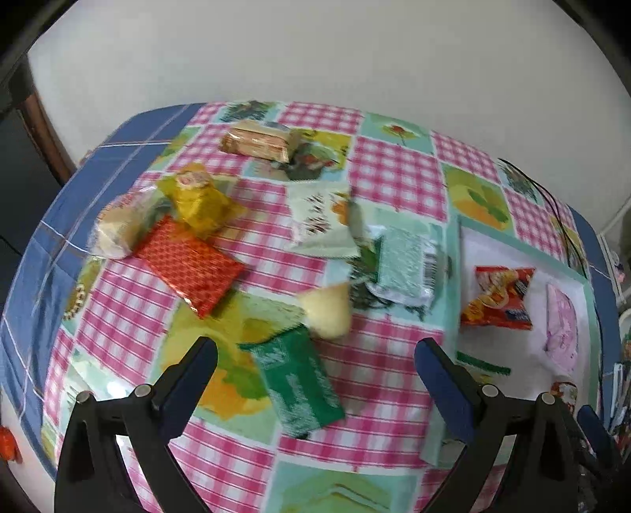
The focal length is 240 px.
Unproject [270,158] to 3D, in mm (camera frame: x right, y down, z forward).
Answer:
(-52, -133, 261)

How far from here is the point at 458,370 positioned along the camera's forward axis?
76 millimetres

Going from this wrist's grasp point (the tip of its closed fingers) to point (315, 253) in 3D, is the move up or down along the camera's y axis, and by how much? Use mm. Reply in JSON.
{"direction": "up", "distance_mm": 50}

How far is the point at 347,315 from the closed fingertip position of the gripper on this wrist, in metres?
0.046

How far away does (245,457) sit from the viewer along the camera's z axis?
13.5 centimetres

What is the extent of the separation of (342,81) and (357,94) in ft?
0.115

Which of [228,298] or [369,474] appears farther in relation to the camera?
[228,298]

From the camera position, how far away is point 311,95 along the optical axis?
13.37 inches

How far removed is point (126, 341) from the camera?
16.9 centimetres

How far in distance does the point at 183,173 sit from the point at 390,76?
0.337 metres

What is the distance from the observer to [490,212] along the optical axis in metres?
0.250

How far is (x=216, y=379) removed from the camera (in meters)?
0.164

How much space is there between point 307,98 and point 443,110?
0.771 ft

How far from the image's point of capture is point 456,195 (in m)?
0.259

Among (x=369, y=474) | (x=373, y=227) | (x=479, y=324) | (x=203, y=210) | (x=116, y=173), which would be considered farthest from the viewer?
(x=116, y=173)

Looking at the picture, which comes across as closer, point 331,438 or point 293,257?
point 331,438

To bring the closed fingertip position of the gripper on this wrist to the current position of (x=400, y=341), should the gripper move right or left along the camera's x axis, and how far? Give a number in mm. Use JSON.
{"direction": "right", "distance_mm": 70}

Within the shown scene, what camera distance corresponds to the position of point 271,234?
8.90 inches

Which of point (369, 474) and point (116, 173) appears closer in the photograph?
point (369, 474)

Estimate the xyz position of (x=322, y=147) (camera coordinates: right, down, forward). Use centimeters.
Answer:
(1.1, -15.9, 28.4)

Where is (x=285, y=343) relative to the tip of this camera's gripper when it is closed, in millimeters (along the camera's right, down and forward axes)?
(-19, 14, 27)

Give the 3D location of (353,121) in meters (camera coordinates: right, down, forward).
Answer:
(0.059, -0.227, 0.316)

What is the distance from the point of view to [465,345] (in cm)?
17.8

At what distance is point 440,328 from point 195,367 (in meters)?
0.190

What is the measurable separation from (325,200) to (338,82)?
0.262 metres

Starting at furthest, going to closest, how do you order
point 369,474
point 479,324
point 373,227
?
1. point 373,227
2. point 479,324
3. point 369,474

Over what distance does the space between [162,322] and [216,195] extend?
0.124 meters
